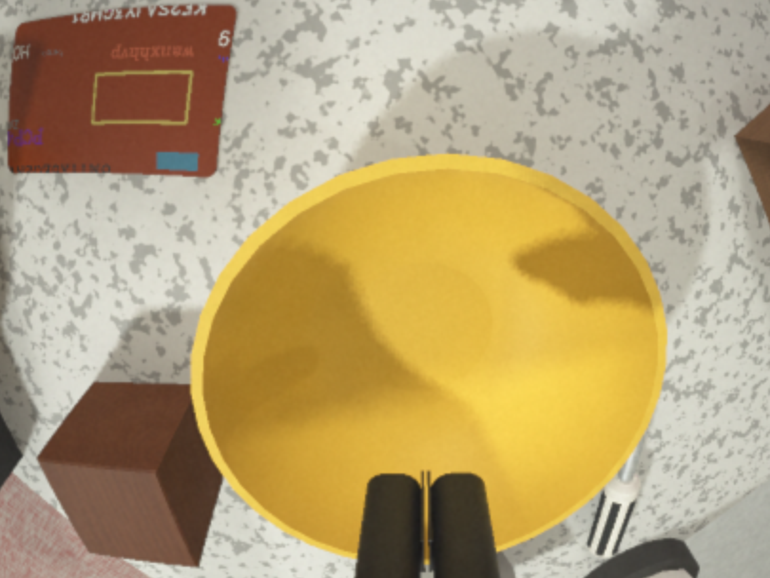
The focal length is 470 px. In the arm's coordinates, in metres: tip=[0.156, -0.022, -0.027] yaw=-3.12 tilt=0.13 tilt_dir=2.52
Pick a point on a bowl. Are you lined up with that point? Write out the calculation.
Bowl: at (428, 346)
Spot straight below the gripper: (405, 357)
Offset right in the picture ~ 0.008 m
Offset up in the picture ~ 0.004 m
Picture right, in the arm's axes = (cos(yaw), sin(yaw)) = (cos(-3.12), sin(-3.12)) = (-1.000, -0.022)
Picture up, in the arm's axes = (-sin(yaw), cos(yaw)) = (0.022, -1.000)
Move = offset right * picture right + offset up * picture up = 0.008 * (-1.000, -0.022) + 0.004 * (0.022, -1.000) = (-0.008, -0.004) m
Target = tip + move = (0.156, -0.022) + (-0.008, -0.004) = (0.148, -0.026) m
Length of the move = sqrt((-0.008)**2 + (-0.004)**2) = 0.009 m
Lined up (within 0.02 m)? 0.009 < 0.02, so yes
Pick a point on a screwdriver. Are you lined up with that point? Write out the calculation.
Screwdriver: at (616, 506)
Spot straight below the gripper: (405, 357)
Offset right in the picture ~ 0.093 m
Offset up in the picture ~ -0.081 m
Picture right, in the arm's axes = (cos(yaw), sin(yaw)) = (cos(-3.12), sin(-3.12)) = (-1.000, -0.022)
Picture up, in the arm's axes = (-sin(yaw), cos(yaw)) = (0.022, -1.000)
Move = offset right * picture right + offset up * picture up = 0.093 * (-1.000, -0.022) + (-0.081) * (0.022, -1.000) = (-0.095, 0.079) m
Target = tip + move = (0.156, -0.022) + (-0.095, 0.079) = (0.061, 0.057) m
Length of the move = sqrt((-0.095)**2 + 0.079**2) = 0.124 m
Lined up (within 0.02 m)? 0.124 >= 0.02, so no
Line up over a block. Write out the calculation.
Block: at (135, 472)
Spot straight below the gripper: (405, 357)
Offset right in the picture ~ -0.085 m
Offset up in the picture ~ -0.008 m
Picture right, in the arm's axes = (cos(yaw), sin(yaw)) = (cos(-3.12), sin(-3.12)) = (-1.000, -0.022)
Picture up, in the arm's axes = (-sin(yaw), cos(yaw)) = (0.022, -1.000)
Move = offset right * picture right + offset up * picture up = -0.085 * (-1.000, -0.022) + (-0.008) * (0.022, -1.000) = (0.085, 0.010) m
Target = tip + move = (0.156, -0.022) + (0.085, 0.010) = (0.241, -0.012) m
Length of the move = sqrt(0.085**2 + 0.010**2) = 0.086 m
Lined up to begin with (within 0.02 m)? 0.086 >= 0.02, so no
